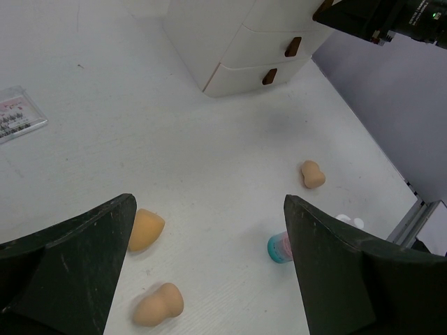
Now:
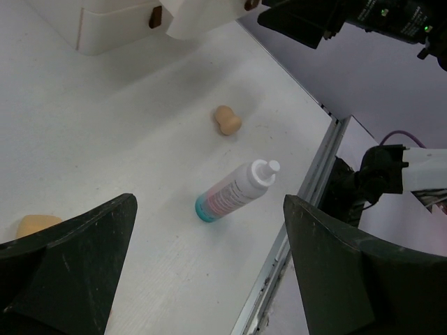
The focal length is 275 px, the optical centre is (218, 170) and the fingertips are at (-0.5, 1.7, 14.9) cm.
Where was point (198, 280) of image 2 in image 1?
[256, 312]
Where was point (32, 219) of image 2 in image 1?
[145, 213]
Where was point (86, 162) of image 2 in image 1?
[189, 180]
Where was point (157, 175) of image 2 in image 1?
[241, 206]
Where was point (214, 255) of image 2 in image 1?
[275, 295]
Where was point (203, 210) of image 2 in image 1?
[275, 249]
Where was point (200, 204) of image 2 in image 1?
[273, 242]
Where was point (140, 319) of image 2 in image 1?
[200, 329]
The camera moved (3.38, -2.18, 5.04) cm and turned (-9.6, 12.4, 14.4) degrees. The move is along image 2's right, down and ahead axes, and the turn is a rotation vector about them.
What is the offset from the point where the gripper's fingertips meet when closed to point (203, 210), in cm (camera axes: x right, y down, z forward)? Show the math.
In image 1: (275, 249)
Lens distortion: small
With the camera's turn undone = (275, 249) rotated by (9.6, -12.4, -14.4) degrees = (226, 192)
Shift in x = 226 − 203 = 23 px
Pixels from centre = 226 − 218 = 8 px
Depth = (focal length × move right − pixels from centre × move ahead) ÷ shift = (275 × 3.38 − 8 × 5.04) ÷ 23 = (929.5 − 40.32) ÷ 23 = 889.18 ÷ 23 = 38.7 cm
Right of the camera = (x − centre x) × depth ÷ focal length = (203 − 218) × 38.7 ÷ 275 = -2.1 cm
Down from the camera = (y − centre y) × depth ÷ focal length = (210 − 170) × 38.7 ÷ 275 = 5.6 cm
From the fingertips = (right, down, depth) − fingertips = (-2.1, 5.6, 38.7) − (-0.5, 1.7, 14.9) = (-1.6, 3.9, 23.8) cm
Between the fingers? no
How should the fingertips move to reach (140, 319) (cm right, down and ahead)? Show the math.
In image 1: (200, 329)
Lens distortion: small
With the camera's turn undone = (200, 329) rotated by (9.6, -12.4, -14.4) degrees = (176, 282)
Shift in y = 282 − 319 = -37 px
Pixels from centre = 282 − 170 = 112 px
Depth = (focal length × move down − pixels from centre × move ahead) ÷ shift = (275 × (-2.18) − 112 × 5.04) ÷ (-37) = (-599.5 − 564.48) ÷ (-37) = -1163.98 ÷ (-37) = 31.5 cm
Right of the camera ≈ -9.0 cm
Down from the camera ≈ 17.4 cm
From the fingertips = (right, down, depth) − fingertips = (-9.0, 17.4, 31.5) − (-0.5, 1.7, 14.9) = (-8.5, 15.7, 16.6) cm
Between the fingers? no
